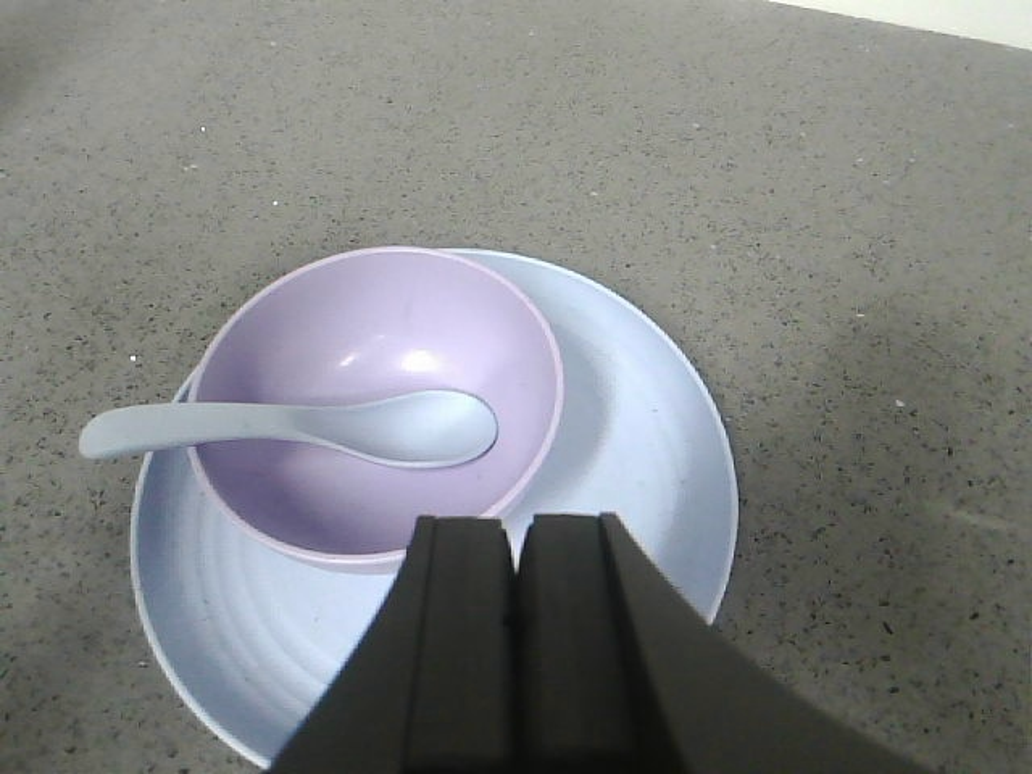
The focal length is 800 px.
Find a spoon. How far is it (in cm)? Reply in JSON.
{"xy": [428, 428], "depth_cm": 33.6}
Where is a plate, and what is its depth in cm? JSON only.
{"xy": [252, 629], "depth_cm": 28.7}
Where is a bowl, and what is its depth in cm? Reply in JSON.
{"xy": [374, 323], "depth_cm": 34.2}
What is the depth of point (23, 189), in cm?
43.6
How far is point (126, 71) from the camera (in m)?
0.496
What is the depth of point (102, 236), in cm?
41.6
